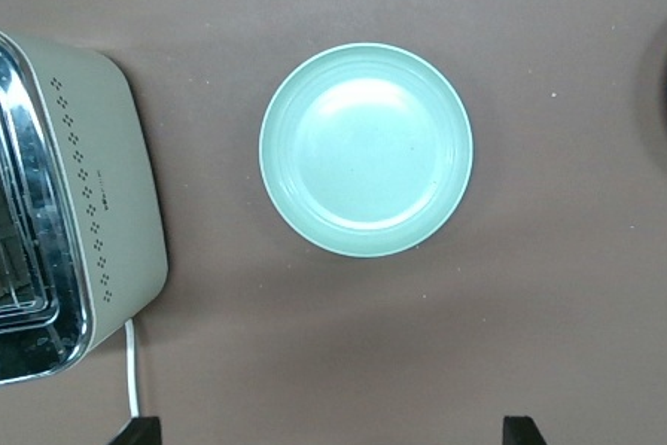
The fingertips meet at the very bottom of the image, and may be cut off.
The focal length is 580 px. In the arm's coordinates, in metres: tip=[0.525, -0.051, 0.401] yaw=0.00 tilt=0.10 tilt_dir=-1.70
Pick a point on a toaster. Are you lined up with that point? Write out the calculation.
Toaster: pixel (26, 203)
Going straight down, the gripper lands at: (365, 197)
Offset right in the picture ≈ -0.222 m
Offset up in the picture ≈ 0.030 m
Picture right, in the arm's axes = (cos(yaw), sin(yaw)) = (cos(0.00), sin(0.00)) = (1.000, 0.000)
Picture up, in the arm's axes = (-sin(yaw), cos(yaw)) = (0.000, 1.000)
Move = offset right × picture right + offset up × picture up = -0.222 × (1.000, 0.000) + 0.030 × (0.000, 1.000) = (-0.222, 0.030) m
Target = tip + move = (0.525, -0.051) + (-0.222, 0.030) = (0.303, -0.021) m
Length of the move = √((-0.222)² + 0.030²) = 0.224 m
Lined up (within 0.02 m)? 0.224 ≥ 0.02, so no
